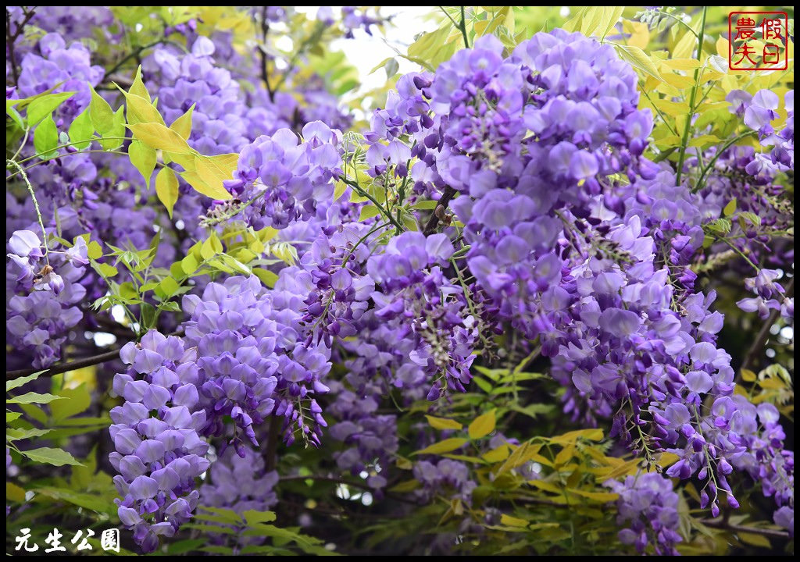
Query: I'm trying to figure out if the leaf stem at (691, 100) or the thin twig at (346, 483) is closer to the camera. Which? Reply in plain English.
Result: Comparing the leaf stem at (691, 100) with the thin twig at (346, 483), the nearer to the camera is the leaf stem.
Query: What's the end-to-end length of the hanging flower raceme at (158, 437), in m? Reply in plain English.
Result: At its longest, the hanging flower raceme at (158, 437) measures roughly 0.190 meters.
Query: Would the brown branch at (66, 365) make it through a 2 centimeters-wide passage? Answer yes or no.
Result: yes
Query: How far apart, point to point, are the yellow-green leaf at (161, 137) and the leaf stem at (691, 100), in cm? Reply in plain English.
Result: The segment joining the yellow-green leaf at (161, 137) and the leaf stem at (691, 100) has a length of 51.9 centimeters.
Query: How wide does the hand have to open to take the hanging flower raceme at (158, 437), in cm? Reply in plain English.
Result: Edge to edge, the hanging flower raceme at (158, 437) spans 8.5 centimeters.
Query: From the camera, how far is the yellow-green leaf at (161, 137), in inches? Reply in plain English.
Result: From the viewpoint of this photo, the yellow-green leaf at (161, 137) is 39.8 inches away.
